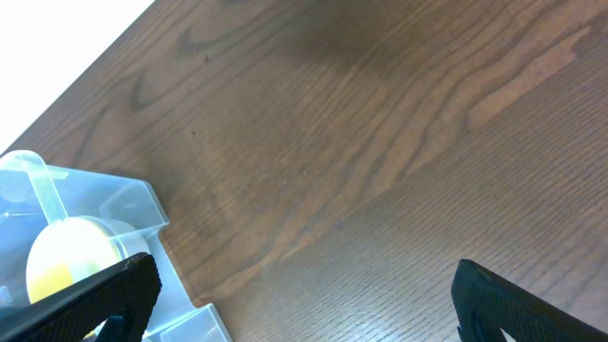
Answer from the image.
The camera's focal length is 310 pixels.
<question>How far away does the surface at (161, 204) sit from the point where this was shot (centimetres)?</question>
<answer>36.2 centimetres</answer>
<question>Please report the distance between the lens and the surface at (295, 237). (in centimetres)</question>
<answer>31.5 centimetres</answer>
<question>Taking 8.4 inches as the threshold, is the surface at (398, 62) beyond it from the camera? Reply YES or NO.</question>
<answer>YES</answer>
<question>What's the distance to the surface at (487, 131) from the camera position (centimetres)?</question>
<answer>27.2 centimetres</answer>
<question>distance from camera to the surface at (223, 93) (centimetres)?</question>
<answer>34.6 centimetres</answer>
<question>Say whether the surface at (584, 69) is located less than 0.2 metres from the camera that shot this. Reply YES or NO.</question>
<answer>NO</answer>
